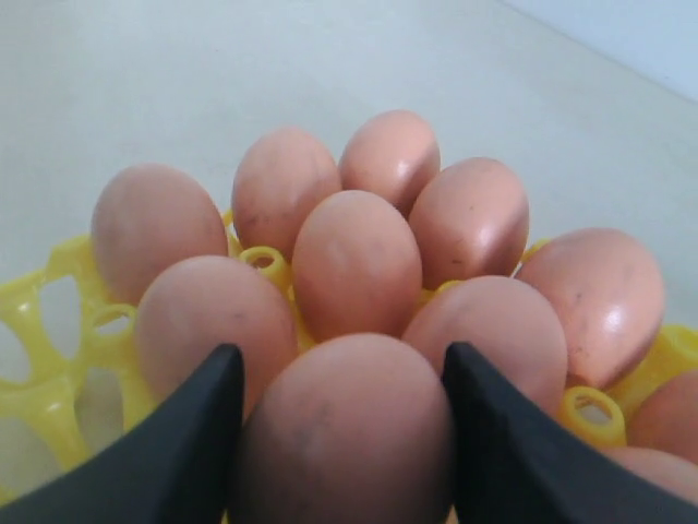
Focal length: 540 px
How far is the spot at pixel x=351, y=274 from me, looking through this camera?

~0.156 m

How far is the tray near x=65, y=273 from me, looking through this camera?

~0.188 m

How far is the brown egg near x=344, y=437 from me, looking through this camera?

~0.089 m

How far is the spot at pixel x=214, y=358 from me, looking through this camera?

~0.108 m

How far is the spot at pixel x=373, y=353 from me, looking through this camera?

~0.102 m

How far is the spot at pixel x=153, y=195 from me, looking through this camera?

~0.168 m

